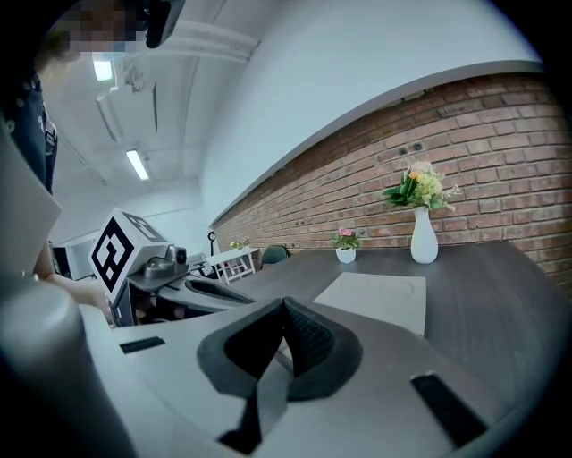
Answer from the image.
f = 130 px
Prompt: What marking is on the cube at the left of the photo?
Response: It has a black and white square pattern, like a fiducial marker.

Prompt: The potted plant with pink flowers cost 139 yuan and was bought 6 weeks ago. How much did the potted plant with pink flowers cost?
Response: The potted plant with pink flowers cost 139 yuan.

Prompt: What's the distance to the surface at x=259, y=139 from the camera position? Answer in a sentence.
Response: Seen from the camera, the surface at x=259, y=139 lies at a depth of 98.4 cm.

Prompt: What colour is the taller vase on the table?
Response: White

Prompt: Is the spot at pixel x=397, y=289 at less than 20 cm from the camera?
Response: No

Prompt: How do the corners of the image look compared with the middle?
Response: Dark, nearly black

